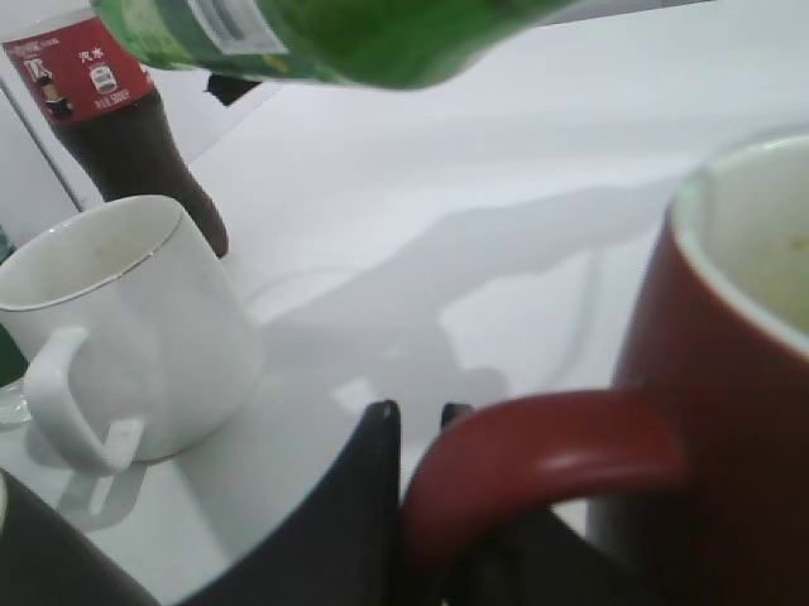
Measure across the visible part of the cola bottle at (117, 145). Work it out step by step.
Actual size ≈ 5.4 cm
Edges: (82, 167), (166, 116)
Size in the image = √((166 - 82)² + (167 - 116)²) = 98 px
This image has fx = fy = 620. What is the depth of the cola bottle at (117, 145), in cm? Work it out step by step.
Depth = focal length × actual size / size in the image = 620 × 5.4 / 98 = 34.2 cm
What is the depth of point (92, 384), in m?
0.238
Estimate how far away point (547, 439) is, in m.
0.068
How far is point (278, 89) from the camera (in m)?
0.690
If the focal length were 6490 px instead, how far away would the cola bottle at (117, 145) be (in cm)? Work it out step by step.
Depth = focal length × actual size / size in the image = 6490 × 5.4 / 98 = 357.6 cm
